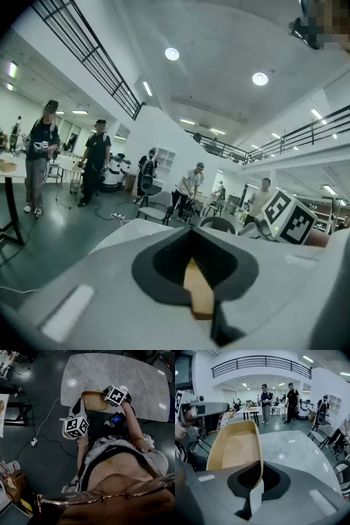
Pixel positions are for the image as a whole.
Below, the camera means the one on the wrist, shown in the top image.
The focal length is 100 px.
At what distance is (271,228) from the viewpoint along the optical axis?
10.6 centimetres

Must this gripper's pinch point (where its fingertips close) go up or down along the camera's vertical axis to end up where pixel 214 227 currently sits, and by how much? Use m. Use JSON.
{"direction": "down", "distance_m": 0.803}

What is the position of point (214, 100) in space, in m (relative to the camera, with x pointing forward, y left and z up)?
(4.823, -2.083, 4.226)

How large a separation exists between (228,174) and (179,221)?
4172mm

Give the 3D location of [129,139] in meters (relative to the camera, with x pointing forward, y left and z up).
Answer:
(4.054, 1.886, 1.434)

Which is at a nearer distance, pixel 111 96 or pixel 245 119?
pixel 111 96

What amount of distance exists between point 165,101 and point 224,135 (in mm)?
4903

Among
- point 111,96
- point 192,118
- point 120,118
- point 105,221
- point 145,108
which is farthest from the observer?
point 192,118

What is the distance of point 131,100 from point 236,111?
17.874ft

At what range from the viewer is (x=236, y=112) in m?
4.800

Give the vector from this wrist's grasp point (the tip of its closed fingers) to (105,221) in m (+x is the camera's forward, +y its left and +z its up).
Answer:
(1.448, 1.231, -0.718)

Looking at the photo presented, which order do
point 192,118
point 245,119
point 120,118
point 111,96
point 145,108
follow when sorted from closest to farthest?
point 111,96, point 120,118, point 145,108, point 245,119, point 192,118

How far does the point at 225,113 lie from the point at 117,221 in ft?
23.514

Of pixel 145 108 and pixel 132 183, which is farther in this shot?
pixel 145 108

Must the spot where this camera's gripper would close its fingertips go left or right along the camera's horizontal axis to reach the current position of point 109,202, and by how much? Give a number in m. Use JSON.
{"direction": "left", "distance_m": 1.590}

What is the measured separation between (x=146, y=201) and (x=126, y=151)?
3006mm

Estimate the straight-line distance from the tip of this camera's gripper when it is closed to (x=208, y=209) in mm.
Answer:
3912

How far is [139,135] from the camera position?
13.095 feet

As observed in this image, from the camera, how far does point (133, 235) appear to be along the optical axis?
51.2cm

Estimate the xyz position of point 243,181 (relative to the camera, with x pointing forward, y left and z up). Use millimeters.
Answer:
(5088, -3890, -328)

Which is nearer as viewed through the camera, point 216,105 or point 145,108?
point 145,108

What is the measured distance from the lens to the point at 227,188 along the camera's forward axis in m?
5.198

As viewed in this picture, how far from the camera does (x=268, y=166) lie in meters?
2.781

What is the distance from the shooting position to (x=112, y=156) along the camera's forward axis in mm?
2679

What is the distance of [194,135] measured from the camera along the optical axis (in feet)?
17.601

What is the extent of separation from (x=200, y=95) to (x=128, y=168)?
535.4cm

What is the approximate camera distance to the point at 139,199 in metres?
2.874
